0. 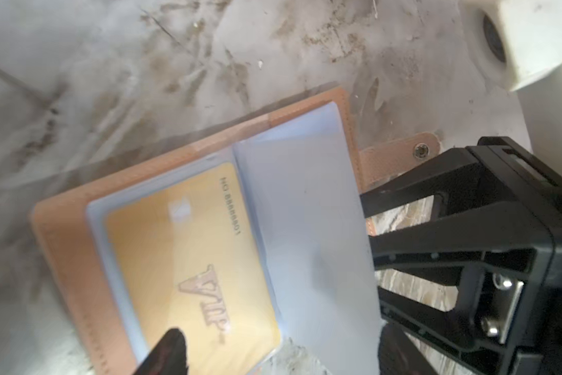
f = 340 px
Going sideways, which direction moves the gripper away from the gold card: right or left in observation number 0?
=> right
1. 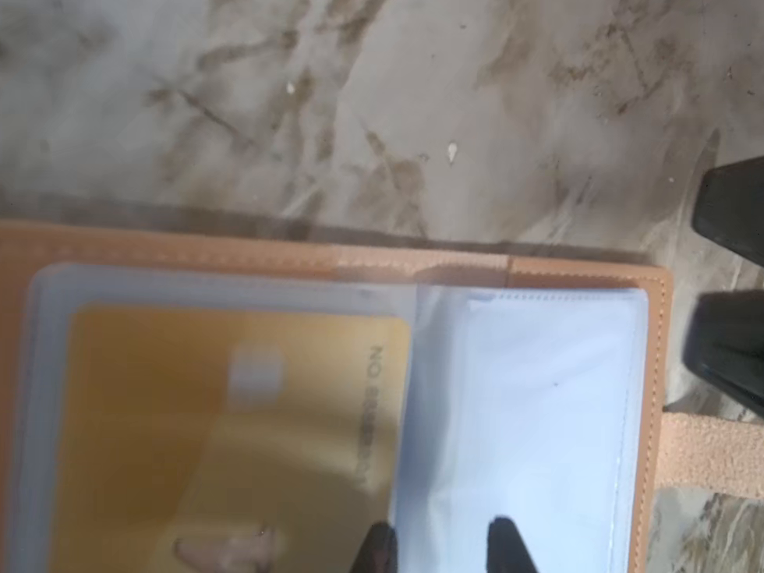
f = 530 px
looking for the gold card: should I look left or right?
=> left
